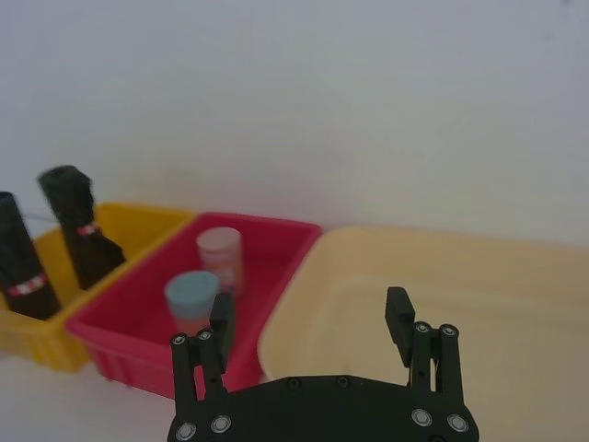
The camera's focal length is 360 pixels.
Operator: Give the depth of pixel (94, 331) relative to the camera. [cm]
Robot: Around 31.4 cm
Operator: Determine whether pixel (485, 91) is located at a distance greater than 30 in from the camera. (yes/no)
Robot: No
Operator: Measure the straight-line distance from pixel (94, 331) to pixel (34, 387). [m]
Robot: Around 0.105 m
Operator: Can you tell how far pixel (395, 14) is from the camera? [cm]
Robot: Around 34.4 cm
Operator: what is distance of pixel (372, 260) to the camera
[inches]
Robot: Around 17.6 in
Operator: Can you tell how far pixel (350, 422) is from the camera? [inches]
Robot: Around 3.9 in
